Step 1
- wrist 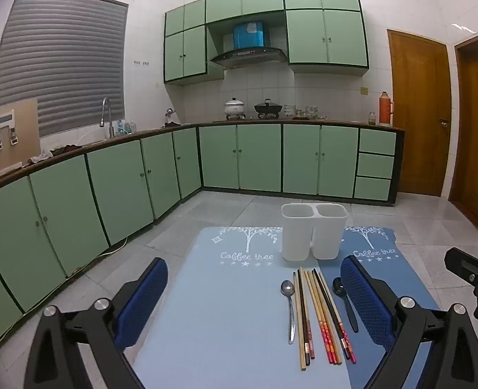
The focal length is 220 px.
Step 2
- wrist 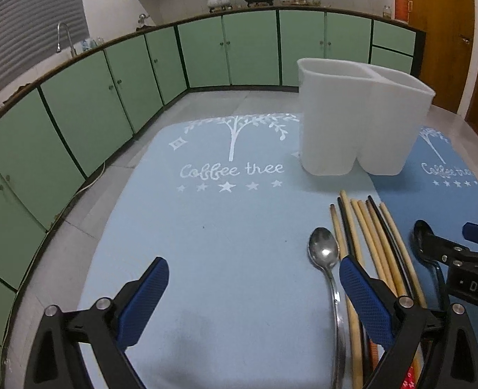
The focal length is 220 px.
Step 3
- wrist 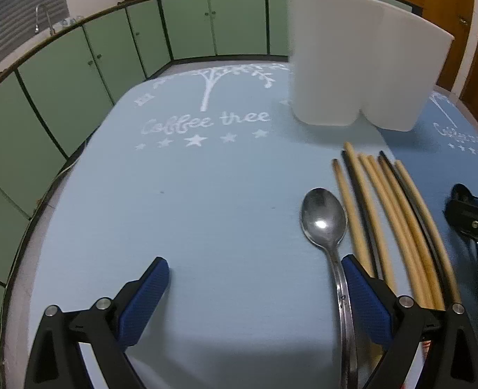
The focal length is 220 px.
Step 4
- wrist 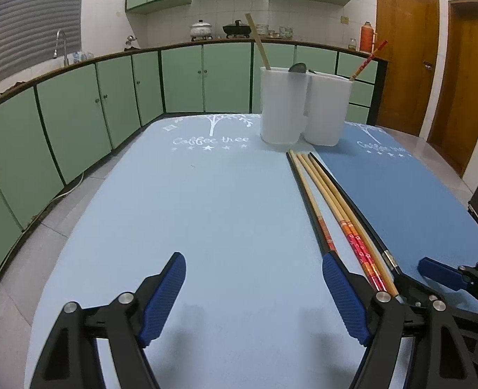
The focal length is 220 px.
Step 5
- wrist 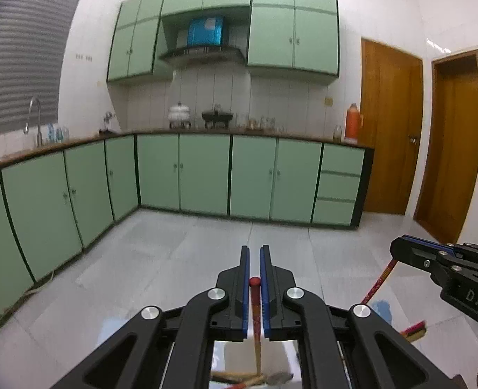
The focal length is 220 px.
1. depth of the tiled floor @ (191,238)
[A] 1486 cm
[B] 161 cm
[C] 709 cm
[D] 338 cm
[B]
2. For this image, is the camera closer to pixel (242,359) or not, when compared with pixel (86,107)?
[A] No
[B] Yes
[B]
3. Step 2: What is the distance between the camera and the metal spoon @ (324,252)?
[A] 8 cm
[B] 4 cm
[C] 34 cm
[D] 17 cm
[D]
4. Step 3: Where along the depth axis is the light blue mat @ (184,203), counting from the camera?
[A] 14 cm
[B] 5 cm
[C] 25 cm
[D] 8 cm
[A]
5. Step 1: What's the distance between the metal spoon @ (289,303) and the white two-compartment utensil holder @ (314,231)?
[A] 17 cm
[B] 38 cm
[A]
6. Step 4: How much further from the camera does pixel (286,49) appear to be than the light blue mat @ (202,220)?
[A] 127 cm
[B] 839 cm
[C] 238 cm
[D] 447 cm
[A]
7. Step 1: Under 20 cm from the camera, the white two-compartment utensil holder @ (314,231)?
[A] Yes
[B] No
[B]
